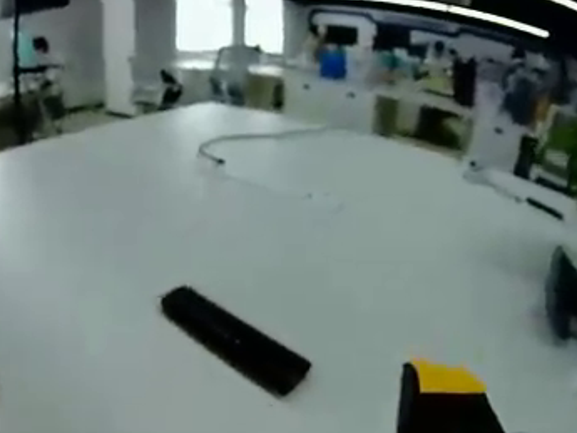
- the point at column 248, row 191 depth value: 58.4 centimeters
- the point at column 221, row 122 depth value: 100.5 centimeters
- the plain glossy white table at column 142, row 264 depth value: 36.7 centimeters
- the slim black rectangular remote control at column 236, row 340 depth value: 28.1 centimeters
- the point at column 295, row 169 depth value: 70.6 centimeters
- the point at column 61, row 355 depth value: 23.4 centimeters
